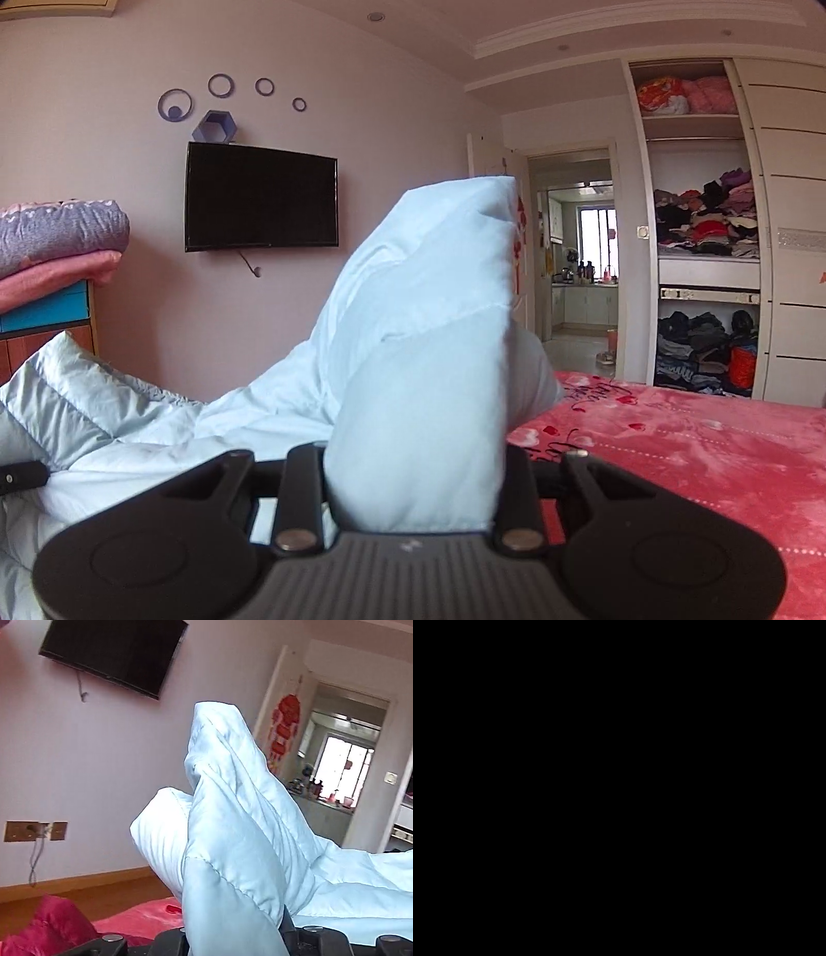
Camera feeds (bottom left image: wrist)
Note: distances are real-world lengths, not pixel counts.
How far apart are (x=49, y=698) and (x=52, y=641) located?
0.781 ft

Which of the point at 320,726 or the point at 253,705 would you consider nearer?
the point at 253,705

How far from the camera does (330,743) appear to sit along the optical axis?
10.608 ft

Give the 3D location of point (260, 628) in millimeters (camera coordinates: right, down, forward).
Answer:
(332, -1094, 2242)

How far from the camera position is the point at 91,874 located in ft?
5.466

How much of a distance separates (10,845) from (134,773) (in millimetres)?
700

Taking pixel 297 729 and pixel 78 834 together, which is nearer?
pixel 78 834

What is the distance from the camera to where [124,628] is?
4.224 feet

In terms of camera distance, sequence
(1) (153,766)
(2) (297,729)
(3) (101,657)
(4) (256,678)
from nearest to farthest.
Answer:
(3) (101,657)
(1) (153,766)
(4) (256,678)
(2) (297,729)

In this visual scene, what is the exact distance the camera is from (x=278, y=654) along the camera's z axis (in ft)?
8.402

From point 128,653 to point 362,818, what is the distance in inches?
85.22

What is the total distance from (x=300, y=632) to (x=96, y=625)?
84.42 inches

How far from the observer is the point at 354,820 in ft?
8.788

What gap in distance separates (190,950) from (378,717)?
130.76 inches

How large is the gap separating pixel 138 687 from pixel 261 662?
1.217 m

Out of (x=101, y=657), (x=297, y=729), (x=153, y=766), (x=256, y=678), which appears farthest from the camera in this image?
(x=297, y=729)

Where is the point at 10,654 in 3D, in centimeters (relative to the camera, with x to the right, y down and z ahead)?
(-67.5, -46.5, 102.3)

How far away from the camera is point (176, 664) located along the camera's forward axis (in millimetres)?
1727

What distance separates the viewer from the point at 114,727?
1.540 metres

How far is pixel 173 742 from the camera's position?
1.902 metres

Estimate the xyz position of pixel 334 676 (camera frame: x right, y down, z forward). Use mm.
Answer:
(1116, -1038, 2979)

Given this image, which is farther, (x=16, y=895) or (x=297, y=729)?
(x=297, y=729)

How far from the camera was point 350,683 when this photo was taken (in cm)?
290.2
